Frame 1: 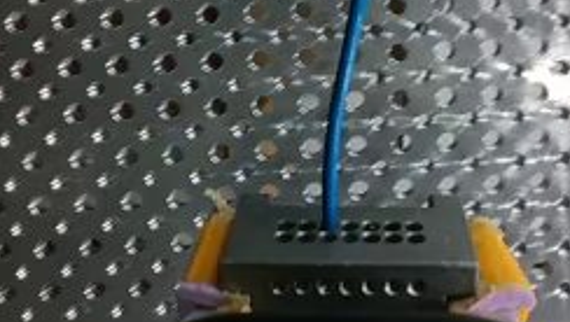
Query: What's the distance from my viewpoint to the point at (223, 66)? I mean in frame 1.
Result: The point at (223, 66) sits about 0.304 meters away.
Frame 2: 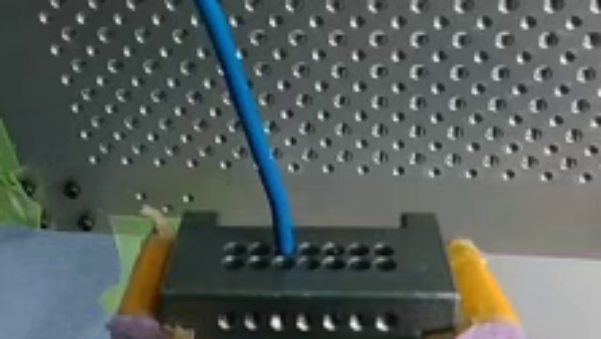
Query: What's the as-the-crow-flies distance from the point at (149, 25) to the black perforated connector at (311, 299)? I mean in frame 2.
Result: About 0.321 meters, straight-line.
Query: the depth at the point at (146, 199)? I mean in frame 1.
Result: About 0.316 meters.
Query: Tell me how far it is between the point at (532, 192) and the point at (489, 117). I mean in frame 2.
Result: Best guess: 0.061 meters.
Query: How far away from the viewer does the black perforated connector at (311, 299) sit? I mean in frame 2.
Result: It's about 0.112 meters away.
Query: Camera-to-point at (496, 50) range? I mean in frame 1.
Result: 0.294 meters or so.
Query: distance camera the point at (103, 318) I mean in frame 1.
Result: 0.327 meters.
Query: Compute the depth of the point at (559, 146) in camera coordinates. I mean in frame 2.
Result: 0.429 meters, roughly.
